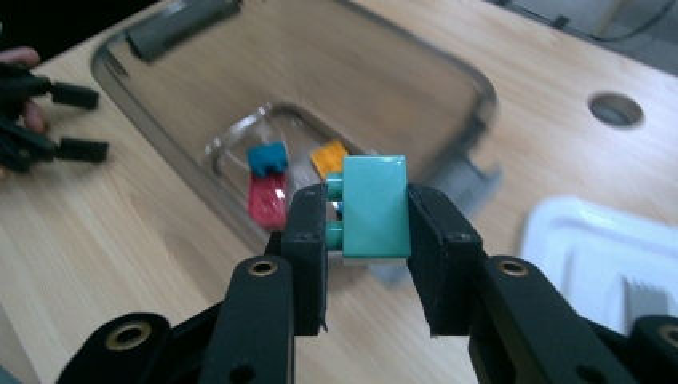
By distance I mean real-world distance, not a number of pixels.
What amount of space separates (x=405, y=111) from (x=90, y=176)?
309 mm

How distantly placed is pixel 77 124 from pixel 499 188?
17.42 inches

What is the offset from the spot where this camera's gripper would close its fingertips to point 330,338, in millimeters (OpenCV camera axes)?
(-15, 100, 140)

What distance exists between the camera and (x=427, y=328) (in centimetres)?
25.1

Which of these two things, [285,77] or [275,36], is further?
[285,77]

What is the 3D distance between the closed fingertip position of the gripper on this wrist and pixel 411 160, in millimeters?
192

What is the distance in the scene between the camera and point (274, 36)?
0.319 meters

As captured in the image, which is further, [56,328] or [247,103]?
[247,103]

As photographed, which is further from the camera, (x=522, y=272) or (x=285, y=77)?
(x=285, y=77)

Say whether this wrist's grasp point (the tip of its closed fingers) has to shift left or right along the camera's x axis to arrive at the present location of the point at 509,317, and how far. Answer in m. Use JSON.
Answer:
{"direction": "right", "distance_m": 0.020}

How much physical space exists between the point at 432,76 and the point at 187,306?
247 millimetres

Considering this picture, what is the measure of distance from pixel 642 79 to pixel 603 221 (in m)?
0.202

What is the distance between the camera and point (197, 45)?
28.4 centimetres

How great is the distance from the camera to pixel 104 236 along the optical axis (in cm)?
30.6

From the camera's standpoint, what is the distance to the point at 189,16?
26.8 centimetres

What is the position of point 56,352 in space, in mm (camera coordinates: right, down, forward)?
(-210, 120, 258)

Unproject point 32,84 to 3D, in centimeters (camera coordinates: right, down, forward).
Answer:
(-29.5, -10.4, 33.4)

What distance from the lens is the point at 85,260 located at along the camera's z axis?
0.968 feet

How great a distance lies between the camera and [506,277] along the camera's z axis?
0.067m

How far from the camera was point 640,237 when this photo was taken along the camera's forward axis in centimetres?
26.9

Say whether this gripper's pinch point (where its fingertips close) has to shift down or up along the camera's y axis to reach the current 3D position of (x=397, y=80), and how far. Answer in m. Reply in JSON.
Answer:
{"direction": "up", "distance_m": 0.087}

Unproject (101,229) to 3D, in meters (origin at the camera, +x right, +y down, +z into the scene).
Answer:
(-0.212, 0.034, 0.309)

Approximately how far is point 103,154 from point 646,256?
478mm

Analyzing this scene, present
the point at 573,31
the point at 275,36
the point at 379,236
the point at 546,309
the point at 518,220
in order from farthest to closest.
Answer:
the point at 573,31, the point at 275,36, the point at 518,220, the point at 379,236, the point at 546,309

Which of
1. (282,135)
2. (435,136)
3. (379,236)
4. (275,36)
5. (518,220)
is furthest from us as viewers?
(282,135)

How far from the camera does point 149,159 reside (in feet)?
1.141
